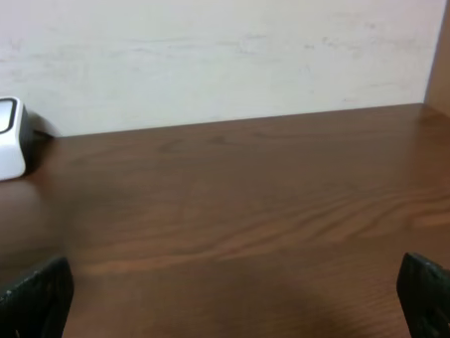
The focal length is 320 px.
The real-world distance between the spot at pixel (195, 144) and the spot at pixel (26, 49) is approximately 12 inches.
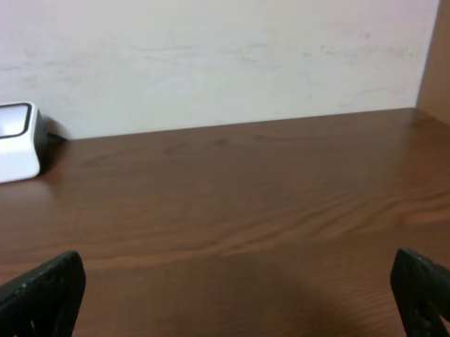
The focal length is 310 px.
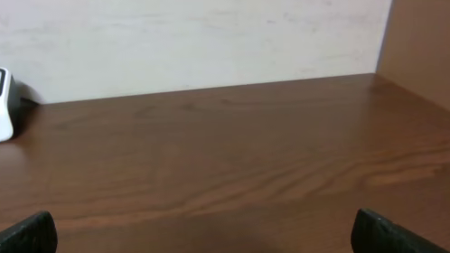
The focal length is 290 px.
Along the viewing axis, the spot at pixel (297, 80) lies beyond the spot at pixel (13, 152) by 10 inches.
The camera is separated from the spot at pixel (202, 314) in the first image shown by 10 inches.
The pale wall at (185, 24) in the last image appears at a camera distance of 21 inches.
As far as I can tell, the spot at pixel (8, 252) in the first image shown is 13 inches from the camera.
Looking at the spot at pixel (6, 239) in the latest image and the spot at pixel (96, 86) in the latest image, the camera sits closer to the spot at pixel (6, 239) in the latest image.
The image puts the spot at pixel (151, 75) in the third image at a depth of 22 inches.
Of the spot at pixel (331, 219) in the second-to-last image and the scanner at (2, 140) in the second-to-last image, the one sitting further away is the scanner at (2, 140) in the second-to-last image.
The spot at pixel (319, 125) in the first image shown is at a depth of 23 inches.
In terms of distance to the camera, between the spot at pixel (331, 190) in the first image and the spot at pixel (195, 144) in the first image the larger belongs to the spot at pixel (195, 144) in the first image.
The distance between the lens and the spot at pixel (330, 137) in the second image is 21 inches.
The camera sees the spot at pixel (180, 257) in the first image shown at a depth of 13 inches.
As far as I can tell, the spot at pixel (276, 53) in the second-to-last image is 22 inches from the camera.
